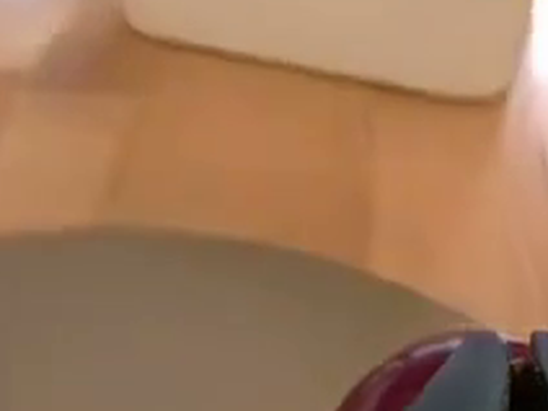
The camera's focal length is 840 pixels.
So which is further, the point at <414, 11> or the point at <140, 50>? The more distant is the point at <140, 50>.
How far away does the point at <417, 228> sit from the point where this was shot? Its depth is about 29.5cm.
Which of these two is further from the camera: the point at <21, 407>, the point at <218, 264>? The point at <218, 264> is the farther one.
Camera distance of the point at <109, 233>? The depth is 29.6cm.
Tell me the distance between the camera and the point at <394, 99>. 35.6cm from the camera.
